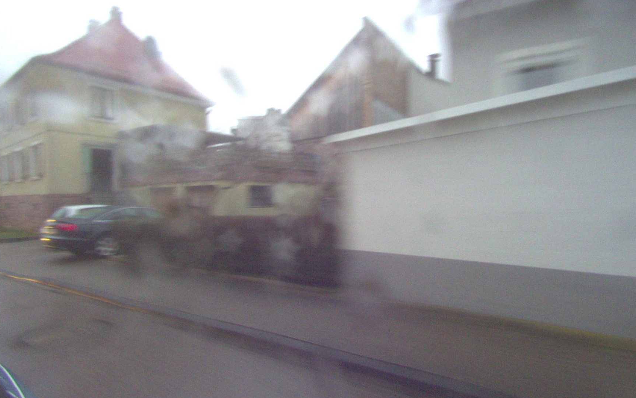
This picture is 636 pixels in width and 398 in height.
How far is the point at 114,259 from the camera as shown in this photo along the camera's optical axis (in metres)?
8.79

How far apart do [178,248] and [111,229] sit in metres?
3.57

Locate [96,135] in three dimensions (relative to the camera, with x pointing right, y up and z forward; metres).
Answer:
(-10.91, 3.04, 17.77)

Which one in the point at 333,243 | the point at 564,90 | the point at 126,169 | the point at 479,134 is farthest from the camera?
the point at 126,169

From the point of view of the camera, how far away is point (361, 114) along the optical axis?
16.3 ft

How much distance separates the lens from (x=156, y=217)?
317 inches

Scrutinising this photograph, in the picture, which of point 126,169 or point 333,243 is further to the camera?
point 126,169

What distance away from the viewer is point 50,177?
1621 centimetres

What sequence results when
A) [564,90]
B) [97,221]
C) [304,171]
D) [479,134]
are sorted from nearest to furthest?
[564,90] → [479,134] → [97,221] → [304,171]

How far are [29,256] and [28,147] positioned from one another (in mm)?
10649

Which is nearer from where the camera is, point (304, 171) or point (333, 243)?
point (333, 243)

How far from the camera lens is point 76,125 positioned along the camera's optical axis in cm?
1705

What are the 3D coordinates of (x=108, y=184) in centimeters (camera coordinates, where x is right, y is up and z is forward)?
(-1071, 74, 1843)

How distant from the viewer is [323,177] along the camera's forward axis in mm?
14163

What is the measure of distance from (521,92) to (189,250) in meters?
6.37

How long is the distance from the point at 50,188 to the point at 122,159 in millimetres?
3402

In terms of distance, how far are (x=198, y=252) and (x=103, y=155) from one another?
46.8 feet

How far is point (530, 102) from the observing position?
393cm

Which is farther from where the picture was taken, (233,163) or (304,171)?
(304,171)

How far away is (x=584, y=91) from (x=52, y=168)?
63.2 ft

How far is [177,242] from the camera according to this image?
7771 mm

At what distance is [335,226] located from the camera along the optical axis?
566cm

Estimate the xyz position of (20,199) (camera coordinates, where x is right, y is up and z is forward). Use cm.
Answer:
(-1605, -3, 1924)
